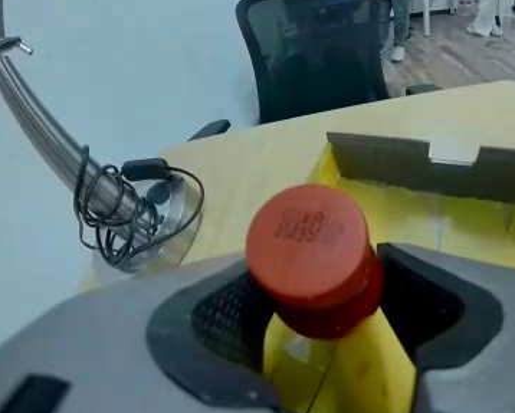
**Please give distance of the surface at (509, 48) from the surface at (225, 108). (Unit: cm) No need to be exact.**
277 cm

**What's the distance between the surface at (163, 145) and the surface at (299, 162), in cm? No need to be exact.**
57 cm

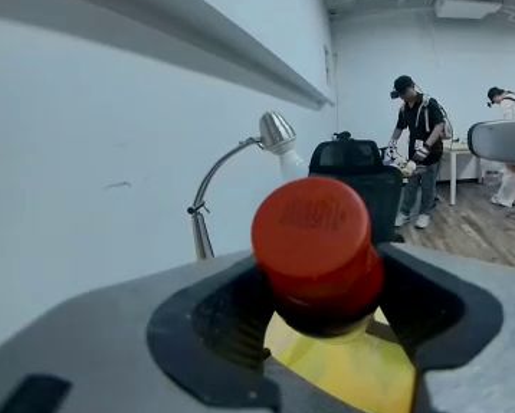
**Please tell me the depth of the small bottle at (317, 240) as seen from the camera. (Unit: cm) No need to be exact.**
7 cm

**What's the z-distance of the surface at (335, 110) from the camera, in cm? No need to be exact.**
312 cm

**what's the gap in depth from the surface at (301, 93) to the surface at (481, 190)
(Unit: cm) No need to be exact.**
35 cm

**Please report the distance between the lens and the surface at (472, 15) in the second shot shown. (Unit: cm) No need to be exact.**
133 cm

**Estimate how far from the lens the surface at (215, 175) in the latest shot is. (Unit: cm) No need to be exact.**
91 cm

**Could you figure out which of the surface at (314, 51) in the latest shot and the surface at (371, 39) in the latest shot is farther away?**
the surface at (371, 39) in the latest shot

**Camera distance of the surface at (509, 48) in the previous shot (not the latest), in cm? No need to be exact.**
81 cm

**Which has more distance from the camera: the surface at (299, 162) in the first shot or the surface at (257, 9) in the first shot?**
the surface at (257, 9) in the first shot

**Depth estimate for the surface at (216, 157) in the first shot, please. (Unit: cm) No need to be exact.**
31 cm

